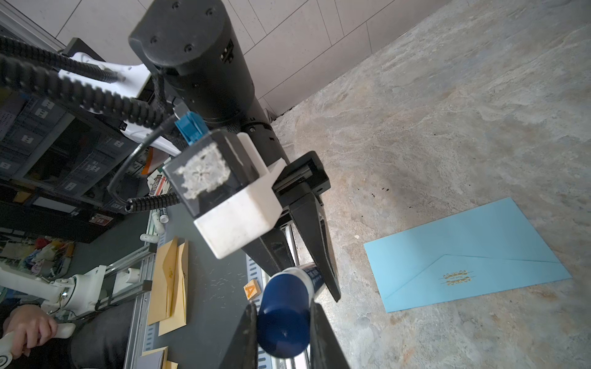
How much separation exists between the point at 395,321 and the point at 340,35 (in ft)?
2.109

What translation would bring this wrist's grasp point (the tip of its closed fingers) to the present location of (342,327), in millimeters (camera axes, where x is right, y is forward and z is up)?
(101, 264, -158)

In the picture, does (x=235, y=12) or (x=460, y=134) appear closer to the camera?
(x=460, y=134)

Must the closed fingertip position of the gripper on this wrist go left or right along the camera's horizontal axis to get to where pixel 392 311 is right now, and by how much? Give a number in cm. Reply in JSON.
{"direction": "right", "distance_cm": 17.3}

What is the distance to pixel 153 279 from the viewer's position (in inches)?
25.91

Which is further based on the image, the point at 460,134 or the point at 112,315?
the point at 112,315

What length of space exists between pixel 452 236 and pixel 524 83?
0.921 ft

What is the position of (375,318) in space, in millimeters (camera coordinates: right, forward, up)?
(148, 340, -183)

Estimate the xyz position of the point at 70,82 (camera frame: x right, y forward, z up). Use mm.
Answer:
(-86, 83, 44)

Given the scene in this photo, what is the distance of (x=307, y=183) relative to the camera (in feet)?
0.512

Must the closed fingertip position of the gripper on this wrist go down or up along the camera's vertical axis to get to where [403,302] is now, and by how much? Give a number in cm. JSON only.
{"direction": "down", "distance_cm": 10.1}

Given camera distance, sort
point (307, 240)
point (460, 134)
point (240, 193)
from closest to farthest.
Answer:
point (240, 193) → point (307, 240) → point (460, 134)

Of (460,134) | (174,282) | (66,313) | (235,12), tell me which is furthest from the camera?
(66,313)

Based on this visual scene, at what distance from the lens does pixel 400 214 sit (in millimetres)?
376

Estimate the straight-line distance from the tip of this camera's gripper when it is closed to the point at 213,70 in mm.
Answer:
140

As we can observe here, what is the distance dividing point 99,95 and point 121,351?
3.051 ft

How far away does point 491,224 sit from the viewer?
1.015 feet

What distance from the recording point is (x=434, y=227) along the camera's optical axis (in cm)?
34.3

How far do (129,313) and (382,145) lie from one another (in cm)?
87.8

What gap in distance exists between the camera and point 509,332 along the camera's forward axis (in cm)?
26.3

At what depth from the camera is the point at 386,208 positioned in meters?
0.392

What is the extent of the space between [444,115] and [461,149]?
7.8 cm

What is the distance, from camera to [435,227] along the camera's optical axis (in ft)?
1.123

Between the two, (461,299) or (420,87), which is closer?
(461,299)

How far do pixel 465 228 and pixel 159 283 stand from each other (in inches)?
29.49

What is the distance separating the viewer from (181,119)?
0.097m

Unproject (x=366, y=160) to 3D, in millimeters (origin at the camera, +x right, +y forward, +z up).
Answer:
(176, 448, 77)
